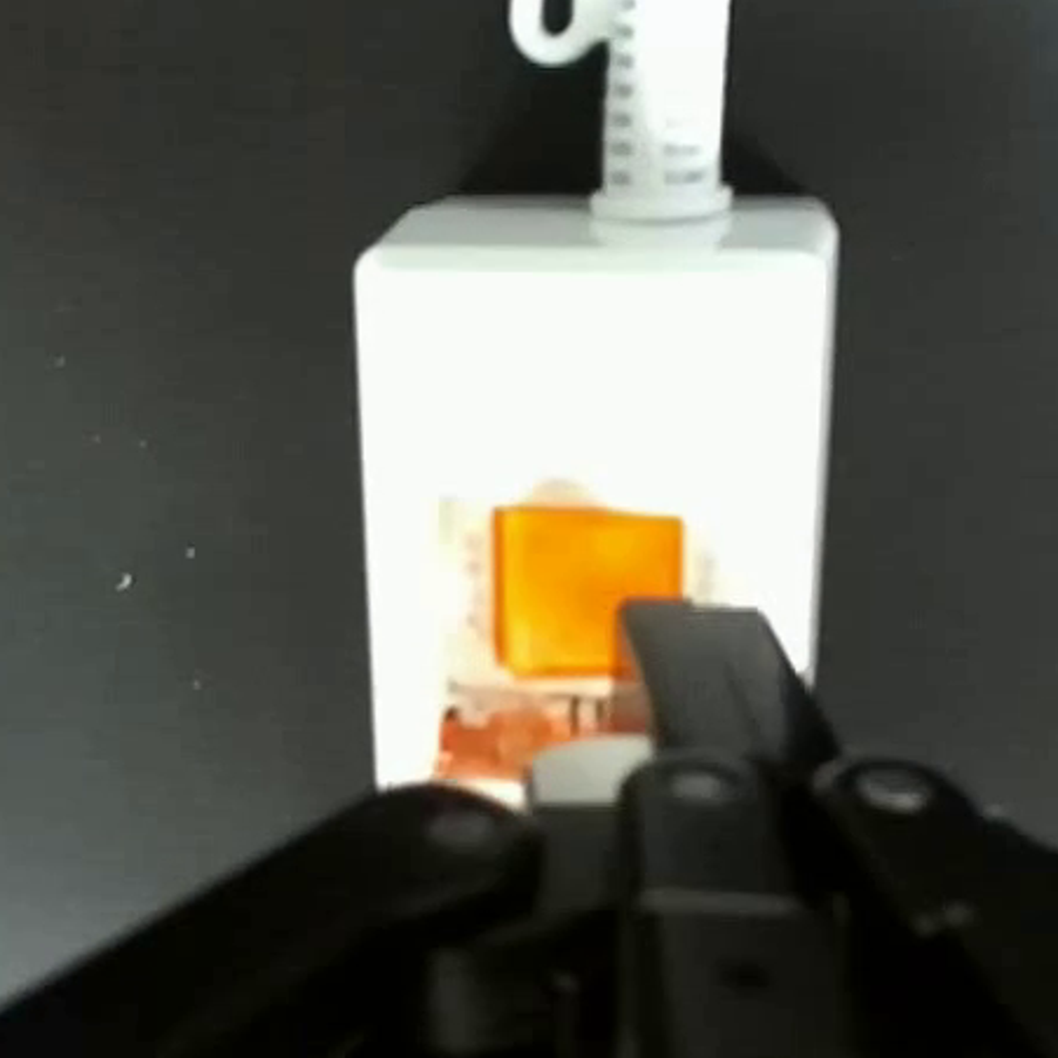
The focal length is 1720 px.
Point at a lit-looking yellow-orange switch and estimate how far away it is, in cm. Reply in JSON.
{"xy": [575, 559], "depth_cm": 18.7}
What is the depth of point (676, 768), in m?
0.129
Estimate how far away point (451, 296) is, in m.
0.181
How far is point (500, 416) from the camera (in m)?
0.185
